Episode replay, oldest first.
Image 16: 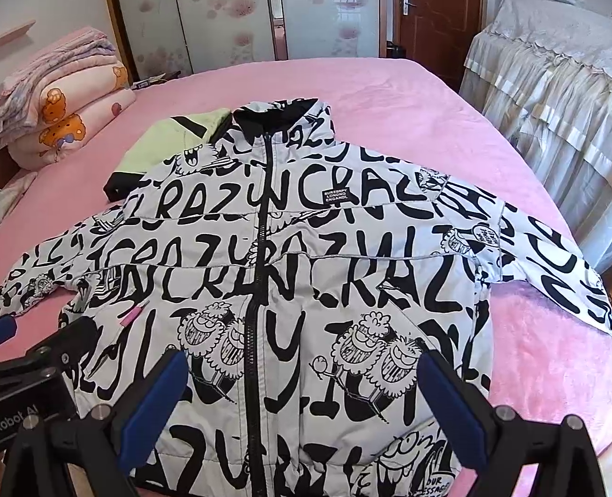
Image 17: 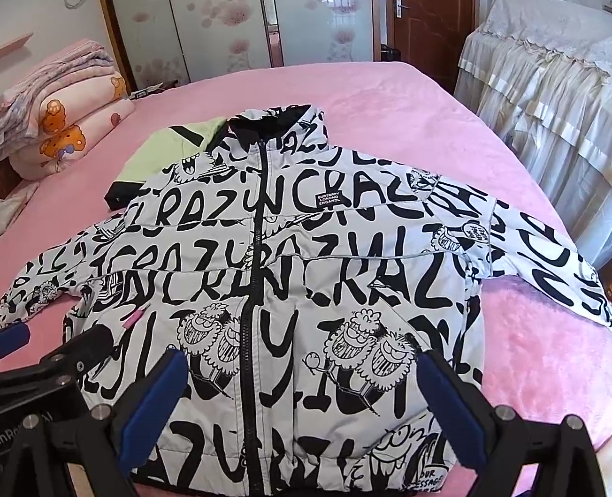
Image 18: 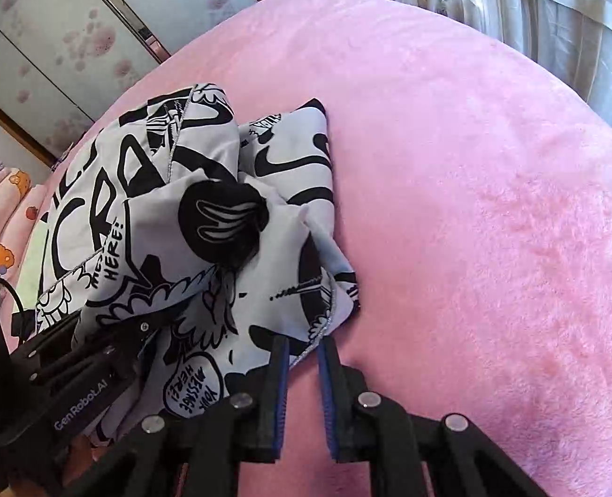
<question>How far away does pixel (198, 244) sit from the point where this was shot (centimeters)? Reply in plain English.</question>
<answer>The camera is 13.1 cm from pixel (198, 244).</answer>
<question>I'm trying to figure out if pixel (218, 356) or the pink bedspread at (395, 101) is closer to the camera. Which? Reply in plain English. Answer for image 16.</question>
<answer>The closer one is pixel (218, 356).</answer>
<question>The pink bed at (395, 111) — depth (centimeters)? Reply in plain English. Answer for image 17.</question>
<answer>The depth is 74.9 cm.</answer>
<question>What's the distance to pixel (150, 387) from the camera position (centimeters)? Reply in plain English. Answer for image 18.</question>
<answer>Its depth is about 13.8 cm.</answer>
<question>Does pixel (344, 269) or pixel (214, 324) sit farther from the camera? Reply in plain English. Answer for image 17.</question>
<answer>Pixel (344, 269), it's more distant.</answer>
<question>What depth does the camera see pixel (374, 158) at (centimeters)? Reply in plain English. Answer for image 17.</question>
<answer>54.8 cm from the camera.</answer>
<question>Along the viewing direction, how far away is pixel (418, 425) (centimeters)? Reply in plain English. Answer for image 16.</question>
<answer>Its depth is about 21.8 cm.</answer>
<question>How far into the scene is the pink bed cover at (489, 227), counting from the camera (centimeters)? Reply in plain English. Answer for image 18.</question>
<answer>Looks like 14.1 cm.</answer>
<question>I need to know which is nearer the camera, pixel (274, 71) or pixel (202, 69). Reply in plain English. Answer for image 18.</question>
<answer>Pixel (274, 71) sits closer.</answer>
